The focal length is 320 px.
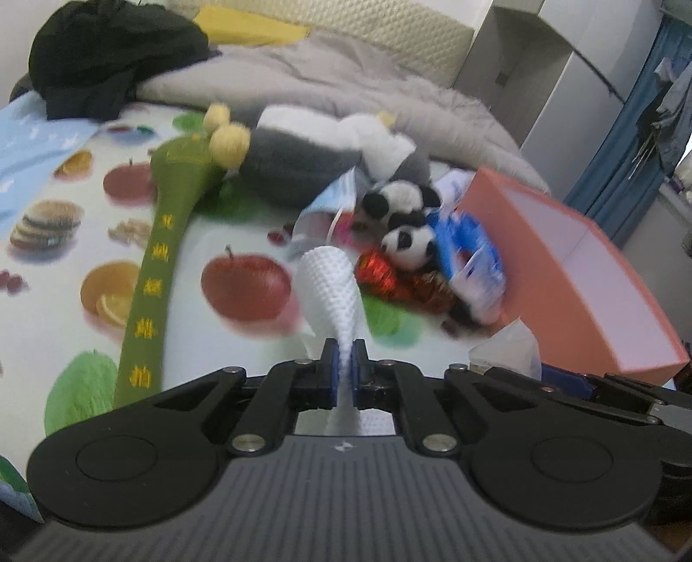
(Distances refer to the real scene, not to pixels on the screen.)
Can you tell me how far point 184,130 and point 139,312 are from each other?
0.39 metres

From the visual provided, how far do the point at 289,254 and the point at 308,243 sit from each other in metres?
0.03

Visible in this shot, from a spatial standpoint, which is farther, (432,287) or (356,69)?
(356,69)

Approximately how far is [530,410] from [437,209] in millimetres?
334

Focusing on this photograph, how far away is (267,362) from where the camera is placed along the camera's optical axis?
238 millimetres

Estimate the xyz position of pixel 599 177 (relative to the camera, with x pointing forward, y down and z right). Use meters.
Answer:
(1.797, -0.702, 1.899)

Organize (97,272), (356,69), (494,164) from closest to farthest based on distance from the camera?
(97,272), (494,164), (356,69)

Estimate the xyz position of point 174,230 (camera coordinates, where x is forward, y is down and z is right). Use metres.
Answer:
(0.260, -0.037, -0.154)

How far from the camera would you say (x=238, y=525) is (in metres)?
0.04

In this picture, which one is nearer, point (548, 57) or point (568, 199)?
point (548, 57)

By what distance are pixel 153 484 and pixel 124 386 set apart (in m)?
0.16

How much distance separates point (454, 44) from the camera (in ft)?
5.18

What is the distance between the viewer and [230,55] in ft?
2.64

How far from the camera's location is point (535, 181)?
917mm

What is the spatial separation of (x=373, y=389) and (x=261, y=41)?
1.69m

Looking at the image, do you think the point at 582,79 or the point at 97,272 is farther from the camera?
the point at 582,79

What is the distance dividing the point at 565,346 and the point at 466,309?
4.54 inches

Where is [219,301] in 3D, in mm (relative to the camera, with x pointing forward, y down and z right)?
(264, 26, -109)

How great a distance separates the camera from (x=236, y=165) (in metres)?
0.30

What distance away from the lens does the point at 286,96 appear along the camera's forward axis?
0.54 meters

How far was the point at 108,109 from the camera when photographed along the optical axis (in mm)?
403

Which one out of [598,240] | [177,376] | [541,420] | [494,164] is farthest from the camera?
[494,164]

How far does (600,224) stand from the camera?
5.867 ft
